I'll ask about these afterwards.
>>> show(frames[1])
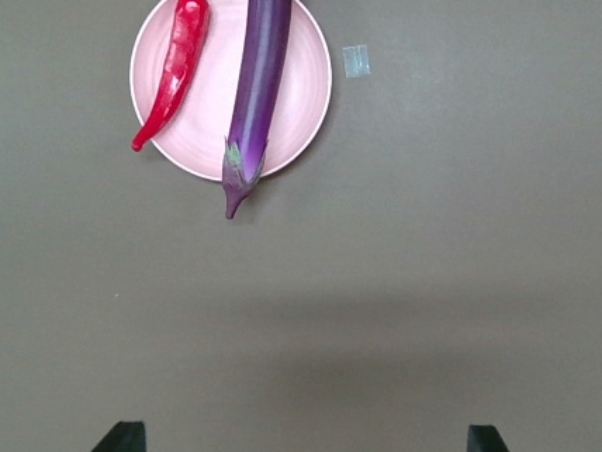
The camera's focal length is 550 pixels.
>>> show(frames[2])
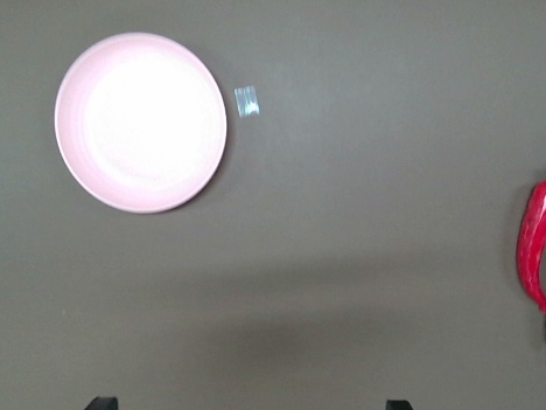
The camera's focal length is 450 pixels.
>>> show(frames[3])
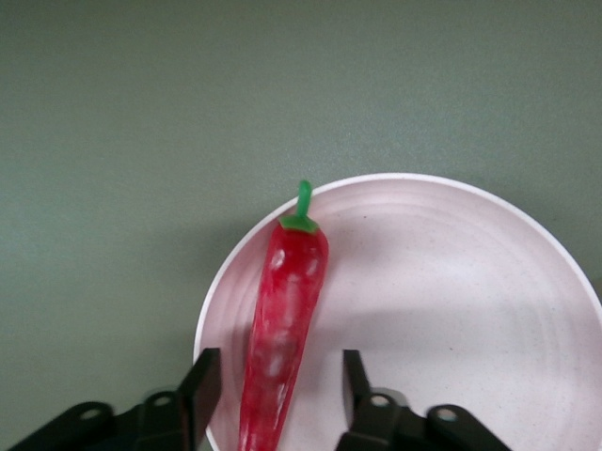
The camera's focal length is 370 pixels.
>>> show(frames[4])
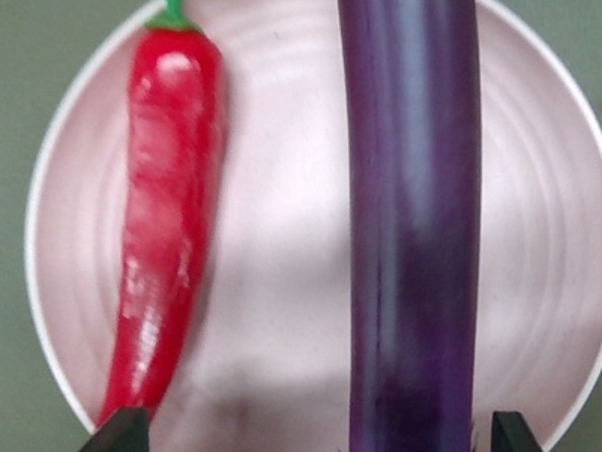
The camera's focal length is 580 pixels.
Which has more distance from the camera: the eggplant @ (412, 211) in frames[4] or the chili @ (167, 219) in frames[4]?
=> The chili.
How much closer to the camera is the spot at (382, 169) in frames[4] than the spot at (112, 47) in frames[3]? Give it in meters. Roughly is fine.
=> 0.05 metres.
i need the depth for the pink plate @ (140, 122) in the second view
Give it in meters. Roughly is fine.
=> 0.54 metres.
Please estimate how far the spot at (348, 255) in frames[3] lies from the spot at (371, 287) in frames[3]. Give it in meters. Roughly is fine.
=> 0.02 metres.
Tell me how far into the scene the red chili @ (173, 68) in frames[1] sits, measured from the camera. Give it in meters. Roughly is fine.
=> 0.54 metres.
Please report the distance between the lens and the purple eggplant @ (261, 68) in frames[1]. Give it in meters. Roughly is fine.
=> 0.50 metres.
